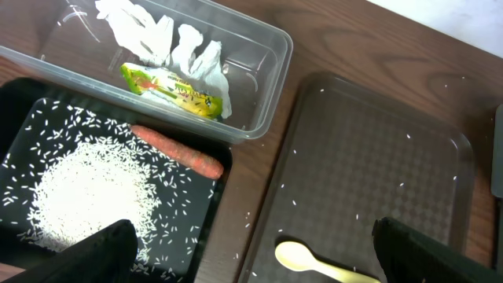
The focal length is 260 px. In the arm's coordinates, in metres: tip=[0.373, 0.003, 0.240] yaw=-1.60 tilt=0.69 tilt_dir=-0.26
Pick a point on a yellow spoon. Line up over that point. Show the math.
Yellow spoon: pixel (294, 255)
Where the gripper would land: (216, 207)
Error right in the picture ≈ 0.102 m
Error up in the picture ≈ -0.060 m
Picture right, in the arm's axes = (cos(yaw), sin(yaw)) = (cos(-1.60), sin(-1.60)) = (-0.029, -1.000)
Picture up, in the arm's axes = (-sin(yaw), cos(yaw)) = (1.000, -0.029)
Move = error right × picture right + error up × picture up = 0.102 × (-0.029, -1.000) + (-0.060) × (1.000, -0.029) = (-0.063, -0.100) m
Goal = tip + move = (0.373, 0.003) + (-0.063, -0.100) = (0.310, -0.097) m
Length of the move = √((-0.063)² + (-0.100)²) = 0.118 m
Lined up already (within 0.02 m)? 0.118 ≥ 0.02, so no
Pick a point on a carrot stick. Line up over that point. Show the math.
Carrot stick: pixel (189, 156)
Where the gripper would land: (216, 207)
Error right in the picture ≈ -0.036 m
Error up in the picture ≈ 0.061 m
Picture right, in the arm's axes = (cos(yaw), sin(yaw)) = (cos(-1.60), sin(-1.60)) = (-0.029, -1.000)
Picture up, in the arm's axes = (-sin(yaw), cos(yaw)) = (1.000, -0.029)
Move = error right × picture right + error up × picture up = -0.036 × (-0.029, -1.000) + 0.061 × (1.000, -0.029) = (0.062, 0.034) m
Goal = tip + move = (0.373, 0.003) + (0.062, 0.034) = (0.435, 0.037) m
Length of the move = √(0.062² + 0.034²) = 0.071 m
Lined up already (within 0.02 m)? 0.071 ≥ 0.02, so no
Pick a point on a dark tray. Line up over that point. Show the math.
Dark tray: pixel (376, 162)
Where the gripper would land: (216, 207)
Error right in the picture ≈ 0.234 m
Error up in the picture ≈ 0.067 m
Picture right, in the arm's axes = (cos(yaw), sin(yaw)) = (cos(-1.60), sin(-1.60)) = (-0.029, -1.000)
Picture up, in the arm's axes = (-sin(yaw), cos(yaw)) = (1.000, -0.029)
Move = error right × picture right + error up × picture up = 0.234 × (-0.029, -1.000) + 0.067 × (1.000, -0.029) = (0.060, -0.236) m
Goal = tip + move = (0.373, 0.003) + (0.060, -0.236) = (0.433, -0.233) m
Length of the move = √(0.060² + (-0.236)²) = 0.244 m
Lined up already (within 0.02 m)? 0.244 ≥ 0.02, so no
